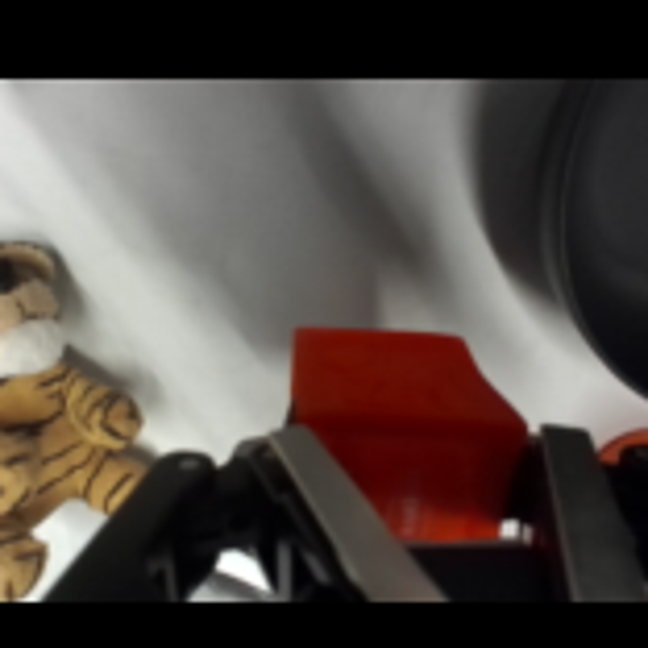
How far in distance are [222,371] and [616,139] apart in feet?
0.628

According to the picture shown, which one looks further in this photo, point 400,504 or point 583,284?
point 583,284

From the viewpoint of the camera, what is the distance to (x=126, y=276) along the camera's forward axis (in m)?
0.217

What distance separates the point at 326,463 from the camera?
9.7 centimetres

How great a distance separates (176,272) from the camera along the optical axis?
0.218m

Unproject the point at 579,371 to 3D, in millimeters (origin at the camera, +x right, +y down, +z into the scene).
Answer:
(120, 23, 249)

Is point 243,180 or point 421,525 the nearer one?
point 421,525

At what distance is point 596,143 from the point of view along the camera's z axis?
0.214 m

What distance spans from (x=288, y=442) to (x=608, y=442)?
0.726ft

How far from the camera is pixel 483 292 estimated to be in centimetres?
23.3

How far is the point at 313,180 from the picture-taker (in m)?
0.211

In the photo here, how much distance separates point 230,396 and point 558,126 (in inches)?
6.67

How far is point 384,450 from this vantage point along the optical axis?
0.118 metres

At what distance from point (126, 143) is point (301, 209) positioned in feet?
0.248

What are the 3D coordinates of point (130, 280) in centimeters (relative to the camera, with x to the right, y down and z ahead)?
(-8.6, -1.9, 21.8)

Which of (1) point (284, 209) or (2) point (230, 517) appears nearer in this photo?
(2) point (230, 517)

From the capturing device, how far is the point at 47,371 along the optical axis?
0.202 m
